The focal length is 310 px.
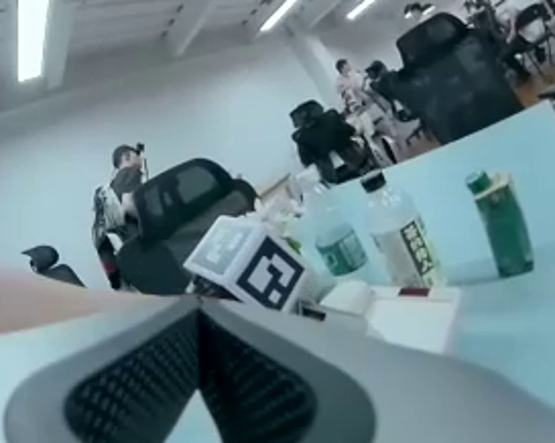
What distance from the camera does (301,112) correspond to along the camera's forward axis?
268.5 cm

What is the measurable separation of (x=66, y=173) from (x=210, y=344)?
10.131 feet

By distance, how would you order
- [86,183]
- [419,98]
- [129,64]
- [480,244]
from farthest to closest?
[129,64] → [86,183] → [419,98] → [480,244]

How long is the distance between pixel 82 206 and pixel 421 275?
9.641 feet

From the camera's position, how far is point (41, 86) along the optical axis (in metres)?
2.278

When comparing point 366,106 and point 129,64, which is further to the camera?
point 366,106

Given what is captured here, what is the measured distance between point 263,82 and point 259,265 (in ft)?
13.851

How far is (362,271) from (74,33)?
3.192 metres

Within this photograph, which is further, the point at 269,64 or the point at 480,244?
the point at 269,64

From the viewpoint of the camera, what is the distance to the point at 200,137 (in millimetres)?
3343

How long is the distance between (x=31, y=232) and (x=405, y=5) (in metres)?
6.041

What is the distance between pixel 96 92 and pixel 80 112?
12.07 inches

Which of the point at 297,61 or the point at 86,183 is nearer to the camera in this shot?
the point at 86,183

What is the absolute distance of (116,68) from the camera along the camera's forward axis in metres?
2.795

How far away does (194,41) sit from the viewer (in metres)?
3.423

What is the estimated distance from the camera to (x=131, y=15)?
2407mm

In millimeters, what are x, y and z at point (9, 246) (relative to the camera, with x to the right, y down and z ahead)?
(-2304, 364, 2113)

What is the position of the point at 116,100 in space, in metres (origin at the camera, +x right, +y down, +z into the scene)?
(-1.701, -1.253, 2.787)

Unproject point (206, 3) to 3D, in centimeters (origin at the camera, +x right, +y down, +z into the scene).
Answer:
(-66.6, -226.2, 260.3)

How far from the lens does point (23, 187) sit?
2200 mm

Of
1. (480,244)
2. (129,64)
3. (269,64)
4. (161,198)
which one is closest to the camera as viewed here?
(480,244)

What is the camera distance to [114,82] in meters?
2.776

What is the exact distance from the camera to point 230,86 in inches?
144.65
